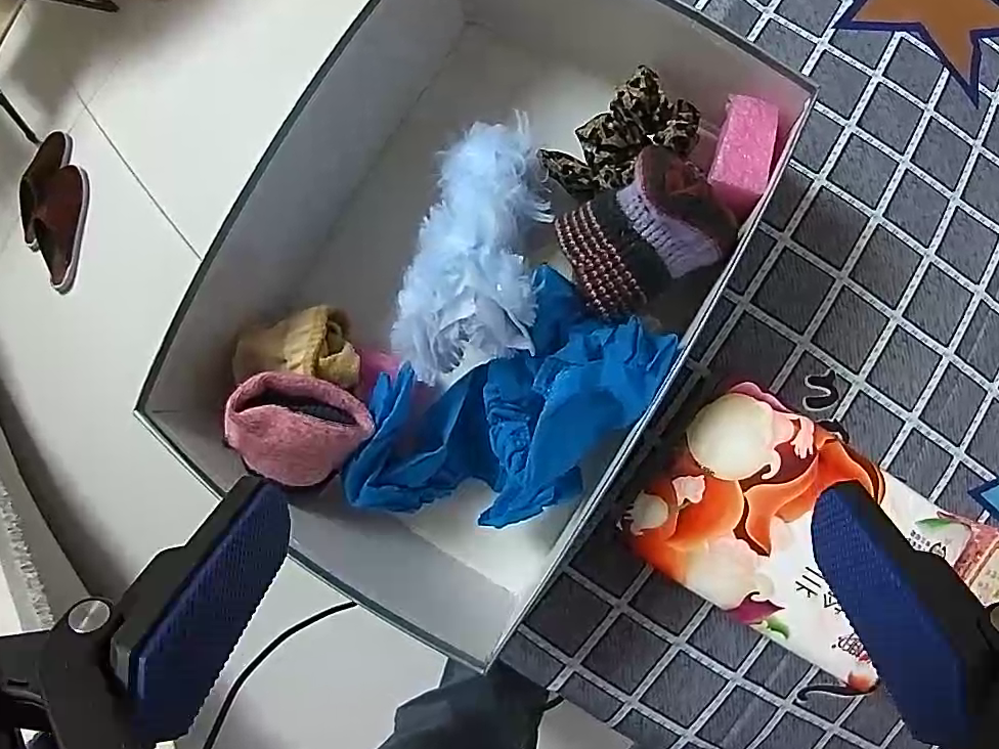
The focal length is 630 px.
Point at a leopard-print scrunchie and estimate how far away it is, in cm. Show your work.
Pixel: (627, 130)
Opposite edges: (568, 194), (675, 100)
Size in the image = √((675 − 568)² + (194 − 100)²) = 142 px
Physical size ≈ 7.2 cm
Depth = focal length × physical size ÷ size in the image = 630 × 7.2 ÷ 142 = 31.9 cm
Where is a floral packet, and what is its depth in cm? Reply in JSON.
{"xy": [756, 482], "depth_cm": 24.6}
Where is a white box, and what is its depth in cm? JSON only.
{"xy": [294, 175], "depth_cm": 28.4}
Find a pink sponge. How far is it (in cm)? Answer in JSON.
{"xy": [749, 138], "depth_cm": 26.4}
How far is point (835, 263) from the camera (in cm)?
31.7
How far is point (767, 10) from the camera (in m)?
0.343
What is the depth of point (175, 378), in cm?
26.8
